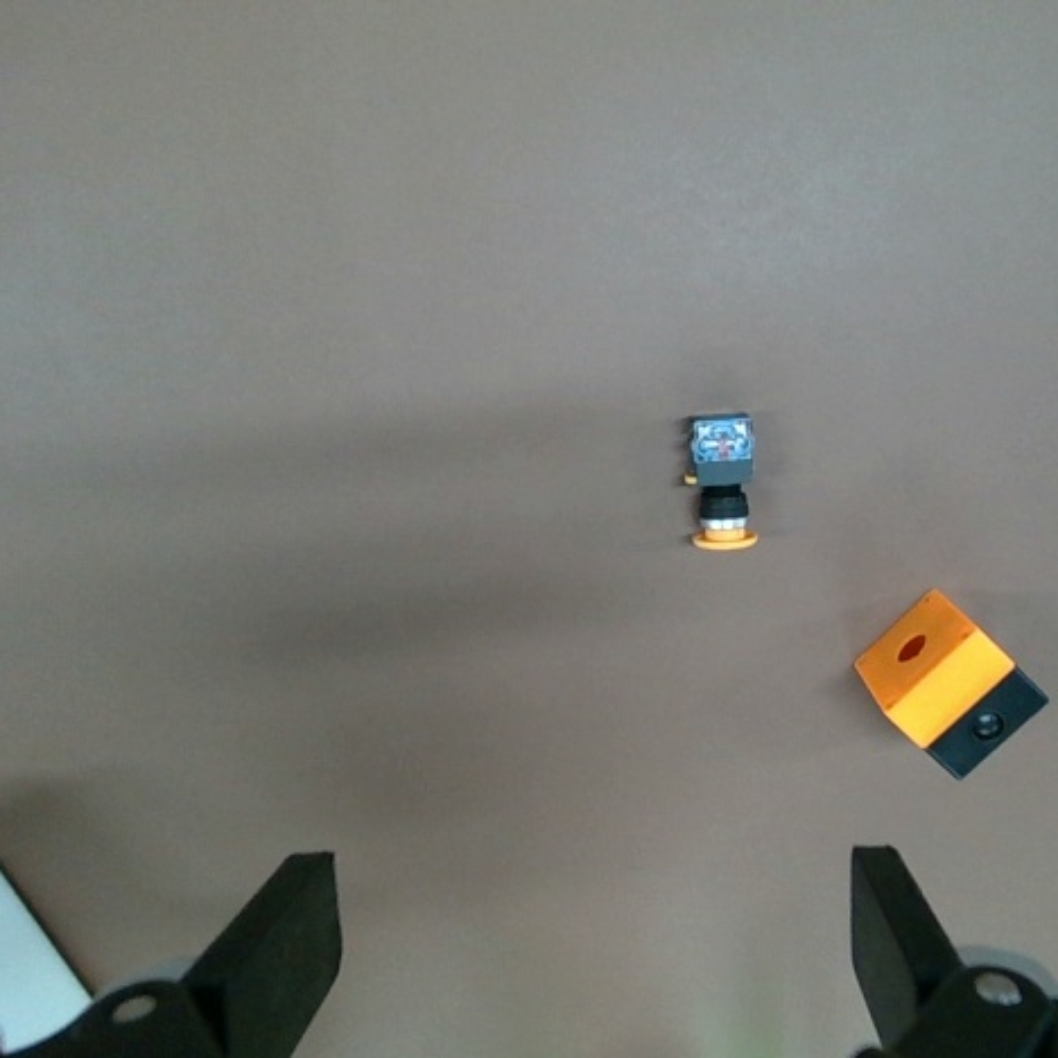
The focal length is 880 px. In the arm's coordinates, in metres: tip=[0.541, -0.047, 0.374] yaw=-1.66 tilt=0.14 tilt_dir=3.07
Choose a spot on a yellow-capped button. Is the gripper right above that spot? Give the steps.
Yellow-capped button: pixel (720, 480)
Where the gripper would land: (625, 488)
Offset right in the picture ≈ 0.054 m
Offset up in the picture ≈ 0.010 m
Picture right, in the arm's axes = (cos(yaw), sin(yaw)) = (cos(-1.66), sin(-1.66)) = (-0.089, -0.996)
Picture up, in the arm's axes = (-sin(yaw), cos(yaw)) = (0.996, -0.089)
Move = offset right × picture right + offset up × picture up = 0.054 × (-0.089, -0.996) + 0.010 × (0.996, -0.089) = (0.005, -0.055) m
Target = tip + move = (0.541, -0.047) + (0.005, -0.055) = (0.546, -0.102) m
Distance to move = √(0.005² + (-0.055)²) = 0.055 m
Lined up (within 0.02 m)? 0.055 ≥ 0.02, so no
